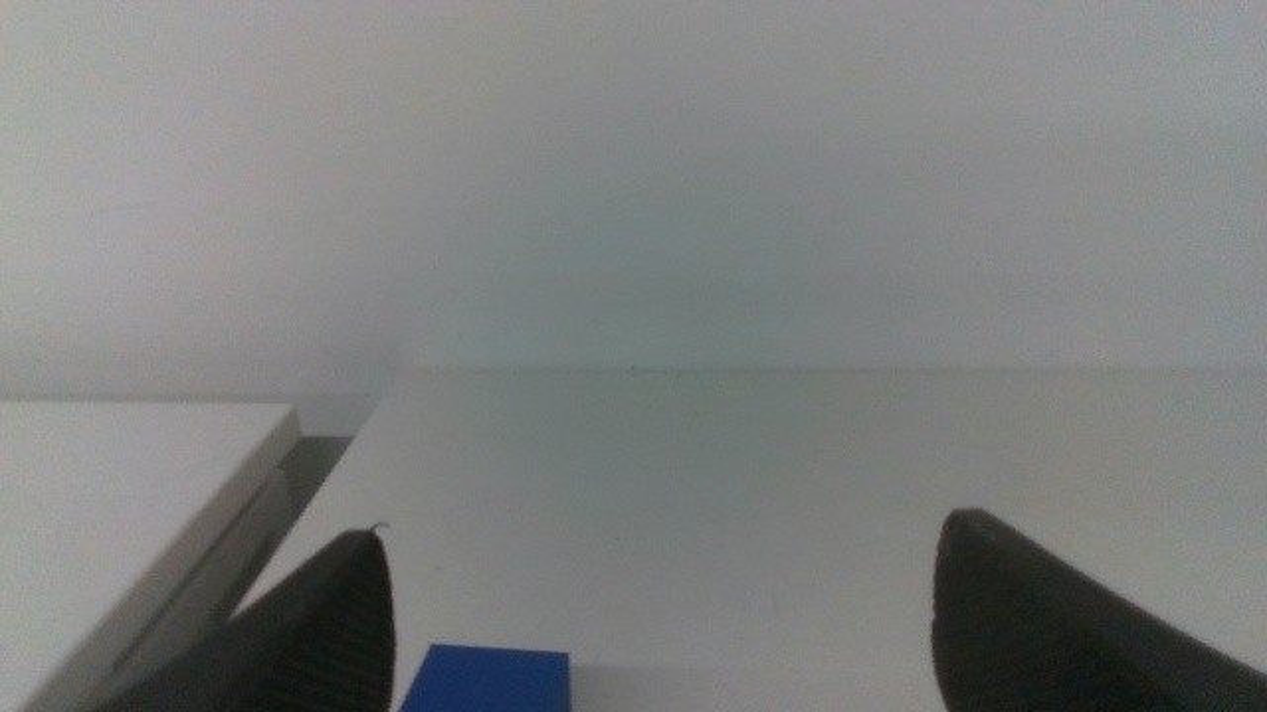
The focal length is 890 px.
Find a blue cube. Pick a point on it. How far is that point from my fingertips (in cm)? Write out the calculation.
Where the fingertips would meet: pixel (671, 576), depth ≈ 11.9 cm
Blue cube: pixel (472, 679), depth ≈ 30.4 cm
Forward = object depth - fingertip depth = 30.4 - 11.9 = 18.5 cm
Right of the fingertips ≈ -6.1 cm
Down from the fingertips ≈ 7.9 cm
Distance = √(forward² + right² + down²) = √(18.5² + (-6.1)² + 7.9²) = 21.0 cm
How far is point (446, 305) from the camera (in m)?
0.649
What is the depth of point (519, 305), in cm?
64.6
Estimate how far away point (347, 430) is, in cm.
69.9
